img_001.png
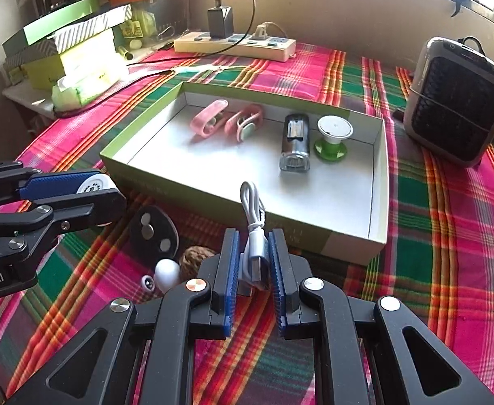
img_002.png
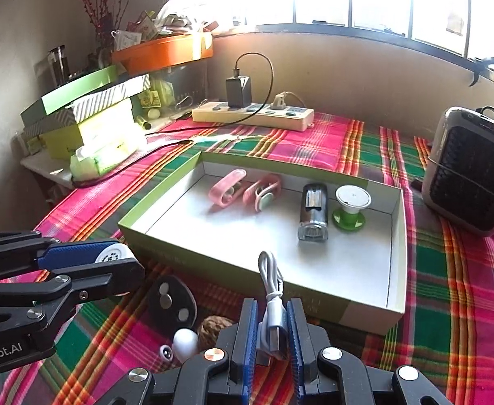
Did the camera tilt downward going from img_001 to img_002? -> no
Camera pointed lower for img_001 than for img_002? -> yes
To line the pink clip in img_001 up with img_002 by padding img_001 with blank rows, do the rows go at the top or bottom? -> top
